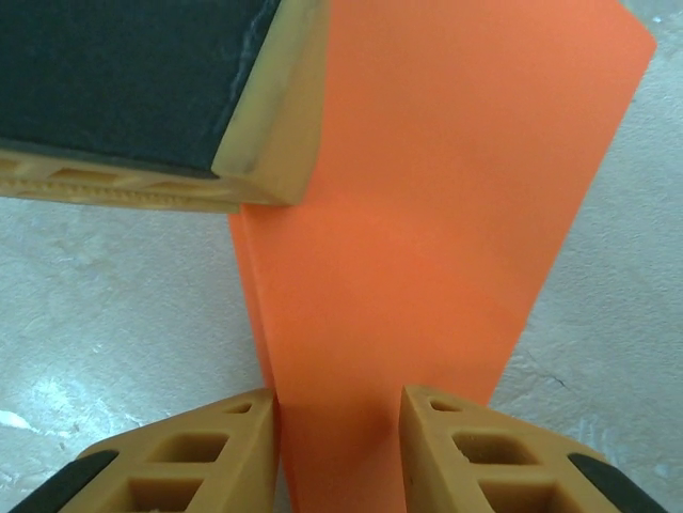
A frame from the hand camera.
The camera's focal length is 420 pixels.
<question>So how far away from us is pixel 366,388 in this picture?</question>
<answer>roughly 10 centimetres</answer>
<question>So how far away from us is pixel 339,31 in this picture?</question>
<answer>roughly 11 centimetres</answer>
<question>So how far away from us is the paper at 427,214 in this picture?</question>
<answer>roughly 11 centimetres</answer>
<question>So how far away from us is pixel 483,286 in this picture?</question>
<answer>roughly 11 centimetres</answer>
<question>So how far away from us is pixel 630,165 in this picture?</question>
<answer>roughly 12 centimetres</answer>
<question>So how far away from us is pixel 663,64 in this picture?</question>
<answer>roughly 13 centimetres</answer>
